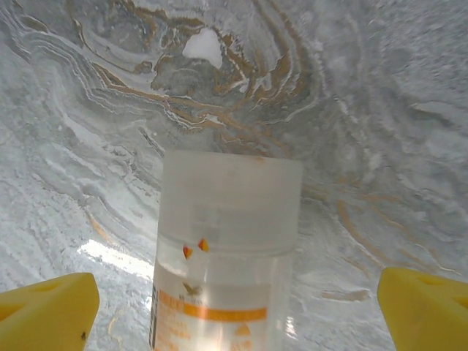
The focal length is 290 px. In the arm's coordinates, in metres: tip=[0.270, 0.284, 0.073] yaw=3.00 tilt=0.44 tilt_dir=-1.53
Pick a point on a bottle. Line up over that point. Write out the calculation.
Bottle: pixel (229, 206)
Spot straight below the gripper: (238, 282)
Error right in the picture ≈ -0.003 m
Error up in the picture ≈ 0.025 m
Picture right, in the arm's axes = (cos(yaw), sin(yaw)) = (cos(3.00), sin(3.00)) = (-0.990, 0.141)
Picture up, in the arm's axes = (-sin(yaw), cos(yaw)) = (-0.141, -0.990)
Move = error right × picture right + error up × picture up = -0.003 × (-0.990, 0.141) + 0.025 × (-0.141, -0.990) = (-0.001, -0.025) m
New position = tip + move = (0.270, 0.284) + (-0.001, -0.025) = (0.269, 0.259) m
Length of the move = √((-0.001)² + (-0.025)²) = 0.025 m
Lined up before moving (within 0.02 m)? 0.025 ≥ 0.02, so no
